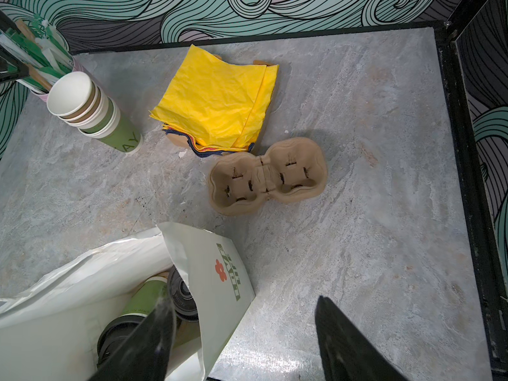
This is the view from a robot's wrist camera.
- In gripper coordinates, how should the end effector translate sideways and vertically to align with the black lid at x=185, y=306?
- Left 7.7 cm, down 17.6 cm.
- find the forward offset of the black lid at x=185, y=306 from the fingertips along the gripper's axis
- 13.1 cm.
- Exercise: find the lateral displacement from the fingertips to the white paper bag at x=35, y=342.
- Left 22.6 cm.
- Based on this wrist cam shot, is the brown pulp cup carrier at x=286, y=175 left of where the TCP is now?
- No.
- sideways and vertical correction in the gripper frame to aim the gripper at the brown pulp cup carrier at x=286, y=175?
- Right 8.9 cm, down 8.0 cm.
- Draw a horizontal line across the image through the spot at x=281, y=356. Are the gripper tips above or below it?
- Above.
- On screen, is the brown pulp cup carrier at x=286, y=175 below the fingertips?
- No.
